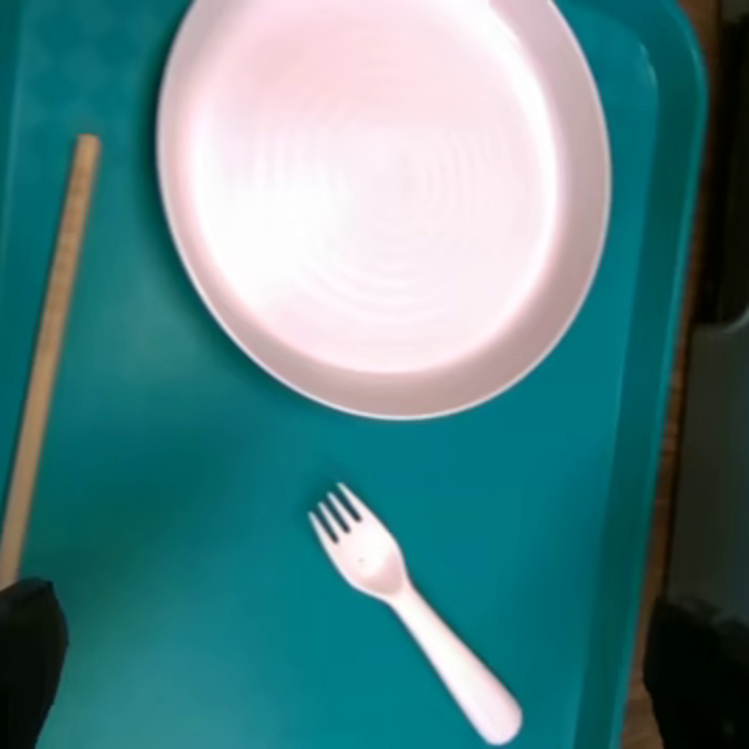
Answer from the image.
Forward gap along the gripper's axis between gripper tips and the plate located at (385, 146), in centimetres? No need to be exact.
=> 21
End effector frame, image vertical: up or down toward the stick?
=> up
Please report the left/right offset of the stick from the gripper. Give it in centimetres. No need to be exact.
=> left 9
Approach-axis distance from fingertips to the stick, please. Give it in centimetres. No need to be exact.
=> 16
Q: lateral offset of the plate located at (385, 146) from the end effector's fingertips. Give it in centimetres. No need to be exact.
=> right 1
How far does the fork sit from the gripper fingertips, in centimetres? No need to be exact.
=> 18
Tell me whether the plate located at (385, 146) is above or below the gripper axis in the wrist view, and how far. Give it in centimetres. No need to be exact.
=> up 4
